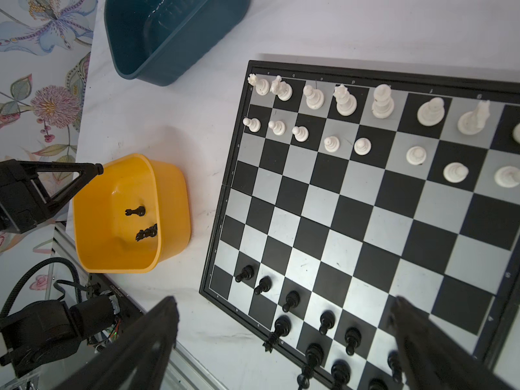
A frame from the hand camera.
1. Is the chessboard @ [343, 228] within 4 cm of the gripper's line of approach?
no
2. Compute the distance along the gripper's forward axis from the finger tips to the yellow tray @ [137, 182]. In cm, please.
32.0
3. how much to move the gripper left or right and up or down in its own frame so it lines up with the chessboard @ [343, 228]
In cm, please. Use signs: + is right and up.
(6.7, -5.6)
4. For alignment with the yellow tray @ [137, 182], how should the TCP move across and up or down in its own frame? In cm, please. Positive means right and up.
(-27.5, -9.9)
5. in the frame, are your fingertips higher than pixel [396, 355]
yes
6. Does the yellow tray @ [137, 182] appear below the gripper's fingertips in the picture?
no
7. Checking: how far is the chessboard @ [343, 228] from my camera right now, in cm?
23.3
